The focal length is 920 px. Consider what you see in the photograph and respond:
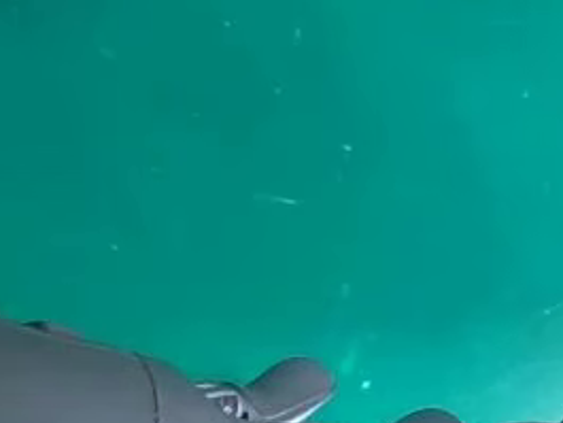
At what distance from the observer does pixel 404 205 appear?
0.21 metres

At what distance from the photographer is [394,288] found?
217 millimetres

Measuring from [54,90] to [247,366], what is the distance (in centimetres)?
7.7

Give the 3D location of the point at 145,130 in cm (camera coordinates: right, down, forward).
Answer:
(-2.5, -1.6, 18.3)

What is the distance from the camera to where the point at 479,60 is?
19.9 centimetres

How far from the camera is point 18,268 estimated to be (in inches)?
7.39

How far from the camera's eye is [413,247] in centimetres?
21.4

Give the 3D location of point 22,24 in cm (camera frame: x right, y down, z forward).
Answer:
(-4.4, -3.3, 16.9)

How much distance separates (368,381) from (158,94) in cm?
9.0

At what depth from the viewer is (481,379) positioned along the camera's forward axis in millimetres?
237

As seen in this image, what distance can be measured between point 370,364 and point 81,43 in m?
0.10

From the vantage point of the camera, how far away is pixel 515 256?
0.22m

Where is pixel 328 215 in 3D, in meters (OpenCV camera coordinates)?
(0.011, 0.001, 0.203)

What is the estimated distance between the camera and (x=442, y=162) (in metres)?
0.21

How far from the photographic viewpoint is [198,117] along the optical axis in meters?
0.19

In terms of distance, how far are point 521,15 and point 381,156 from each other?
1.74 inches

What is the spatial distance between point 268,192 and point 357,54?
0.114 ft

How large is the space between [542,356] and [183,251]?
0.10 m
